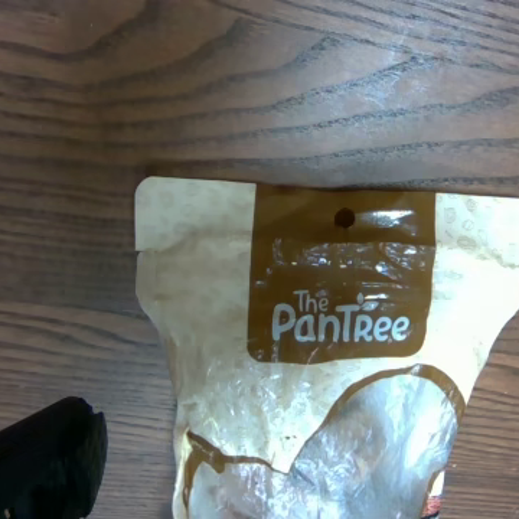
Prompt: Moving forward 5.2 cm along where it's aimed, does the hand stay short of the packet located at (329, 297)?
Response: Yes.

